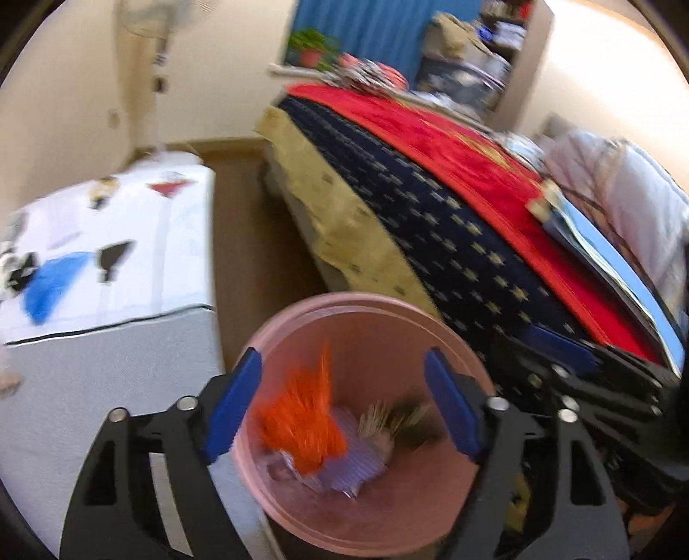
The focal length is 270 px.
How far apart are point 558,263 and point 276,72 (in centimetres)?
148.6

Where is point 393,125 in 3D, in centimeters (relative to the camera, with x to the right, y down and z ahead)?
(8.4, -27.2, 40.1)

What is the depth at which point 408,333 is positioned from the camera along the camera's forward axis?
29.0 centimetres

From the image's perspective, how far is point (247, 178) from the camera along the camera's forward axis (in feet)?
3.667

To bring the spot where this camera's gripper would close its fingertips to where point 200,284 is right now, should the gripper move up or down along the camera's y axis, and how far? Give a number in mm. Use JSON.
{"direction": "up", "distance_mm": 32}

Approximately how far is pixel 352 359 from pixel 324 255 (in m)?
0.213

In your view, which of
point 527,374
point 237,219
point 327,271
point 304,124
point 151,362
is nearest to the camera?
point 527,374

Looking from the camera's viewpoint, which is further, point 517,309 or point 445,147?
point 445,147

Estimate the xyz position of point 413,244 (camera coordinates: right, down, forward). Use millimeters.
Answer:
(80, -44, 305)

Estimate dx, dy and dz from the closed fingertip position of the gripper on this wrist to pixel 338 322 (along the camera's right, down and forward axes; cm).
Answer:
(-0.7, 0.9, 14.7)

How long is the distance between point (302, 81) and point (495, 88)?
1.652 metres

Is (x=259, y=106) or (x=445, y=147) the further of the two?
(x=259, y=106)

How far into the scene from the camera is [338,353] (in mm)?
305

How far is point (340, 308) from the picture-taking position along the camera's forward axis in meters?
0.273

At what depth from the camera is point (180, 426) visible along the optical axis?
2.36 inches

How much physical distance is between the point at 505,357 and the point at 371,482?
320 mm

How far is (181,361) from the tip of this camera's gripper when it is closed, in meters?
0.141

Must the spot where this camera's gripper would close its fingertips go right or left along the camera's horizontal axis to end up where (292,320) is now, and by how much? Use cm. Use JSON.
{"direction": "left", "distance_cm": 4.9}

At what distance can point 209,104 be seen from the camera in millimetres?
1011

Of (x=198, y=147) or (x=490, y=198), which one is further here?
(x=198, y=147)

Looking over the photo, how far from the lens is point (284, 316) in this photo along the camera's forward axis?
236 millimetres

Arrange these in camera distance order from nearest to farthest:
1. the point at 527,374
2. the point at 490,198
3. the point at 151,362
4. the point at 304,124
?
1. the point at 527,374
2. the point at 151,362
3. the point at 490,198
4. the point at 304,124

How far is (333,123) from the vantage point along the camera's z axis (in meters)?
0.459

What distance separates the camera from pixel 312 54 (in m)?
1.179

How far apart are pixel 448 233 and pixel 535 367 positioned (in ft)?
0.607

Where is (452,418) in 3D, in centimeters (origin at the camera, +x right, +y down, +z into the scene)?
(3.8, 4.8, 7.9)

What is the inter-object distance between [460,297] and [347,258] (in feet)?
0.735
